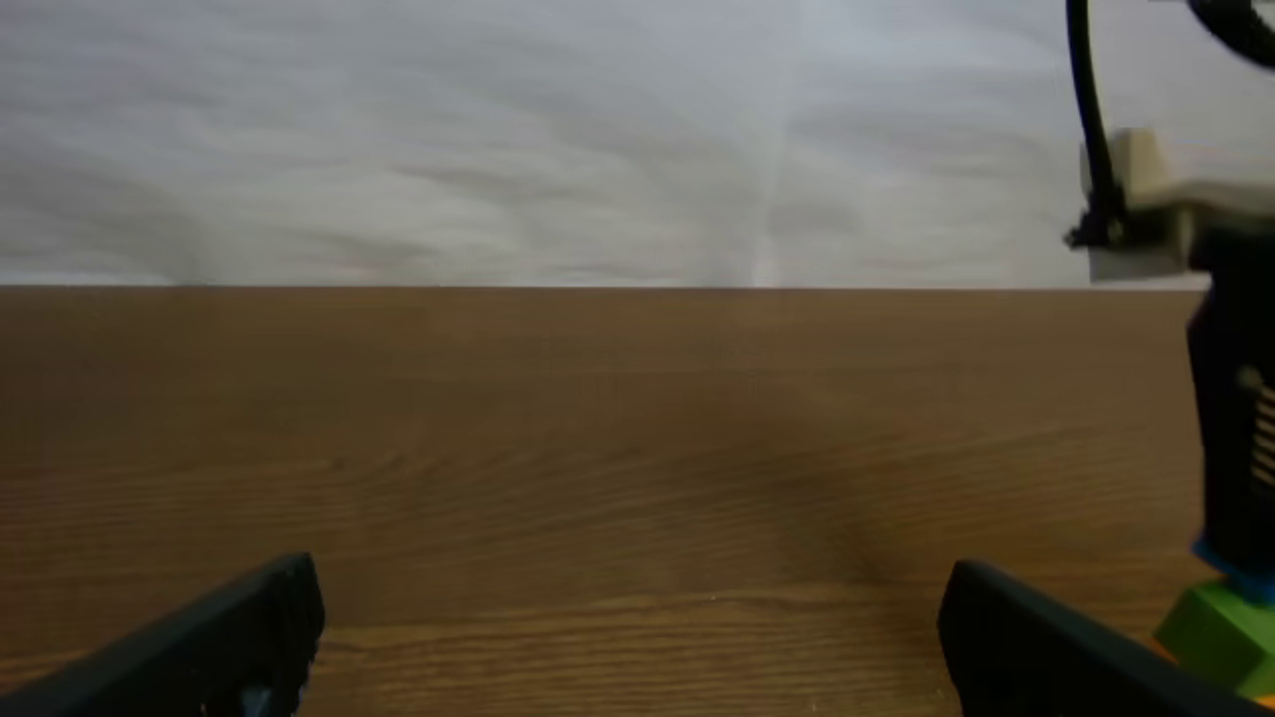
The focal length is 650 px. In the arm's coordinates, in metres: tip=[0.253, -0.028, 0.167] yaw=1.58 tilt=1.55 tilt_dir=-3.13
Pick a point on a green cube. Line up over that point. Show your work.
Green cube: pixel (1220, 632)
Going straight down, the gripper lands: below the image
Offset right in the image ~ 0.208 m
Offset up in the image ~ 0.096 m
Image right, in the arm's axes = (cos(yaw), sin(yaw)) = (cos(1.58), sin(1.58)) = (-0.009, 1.000)
Image up, in the arm's axes = (-sin(yaw), cos(yaw)) = (-1.000, -0.009)
Move = offset right * image right + offset up * image up = 0.208 * (-0.009, 1.000) + 0.096 * (-1.000, -0.009) = (-0.098, 0.207) m
Goal = tip + move = (0.253, -0.028) + (-0.098, 0.207) = (0.155, 0.179) m
Length of the move = sqrt((-0.098)**2 + 0.207**2) = 0.229 m
Lined up already (within 0.02 m)? 0.229 >= 0.02, so no
